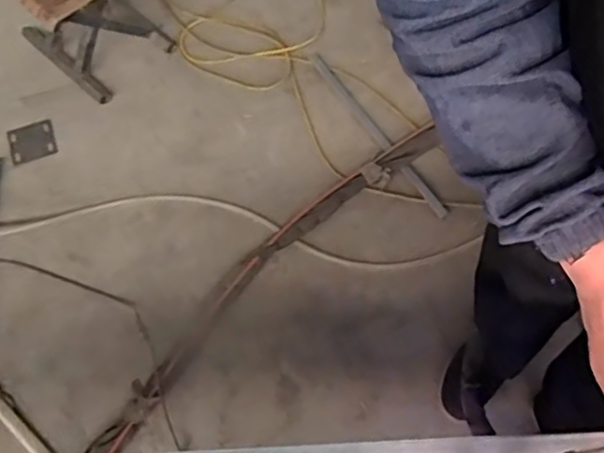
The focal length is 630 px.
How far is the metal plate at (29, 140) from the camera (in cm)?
148.5
